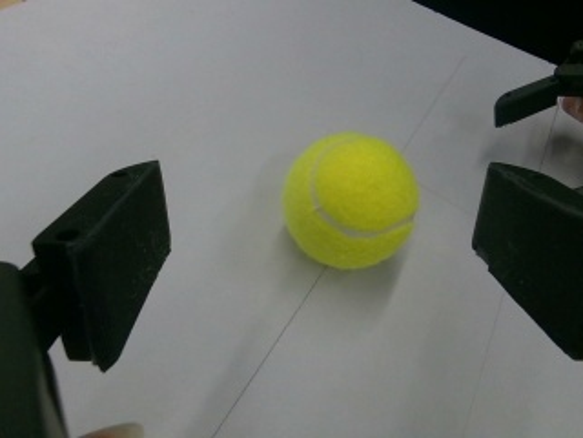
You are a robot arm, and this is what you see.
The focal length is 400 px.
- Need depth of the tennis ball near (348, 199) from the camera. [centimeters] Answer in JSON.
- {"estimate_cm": 16.7}
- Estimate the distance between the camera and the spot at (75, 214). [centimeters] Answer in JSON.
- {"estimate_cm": 7.7}
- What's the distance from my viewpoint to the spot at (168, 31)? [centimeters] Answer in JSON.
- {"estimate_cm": 31.1}
